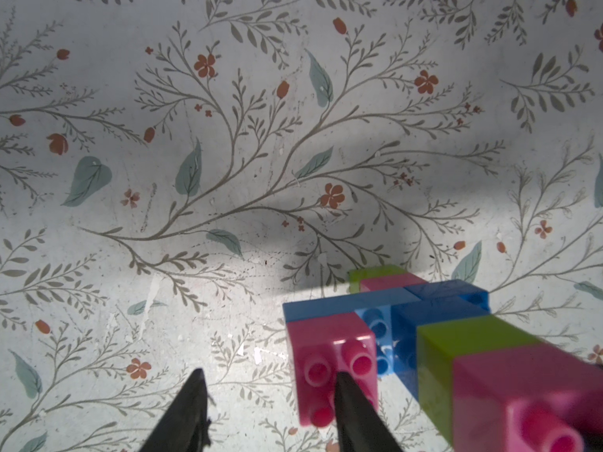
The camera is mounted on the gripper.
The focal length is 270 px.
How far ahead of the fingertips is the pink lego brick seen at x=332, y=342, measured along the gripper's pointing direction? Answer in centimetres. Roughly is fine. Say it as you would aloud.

one centimetre

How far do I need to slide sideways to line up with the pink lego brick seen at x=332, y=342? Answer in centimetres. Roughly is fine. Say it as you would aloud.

two centimetres right

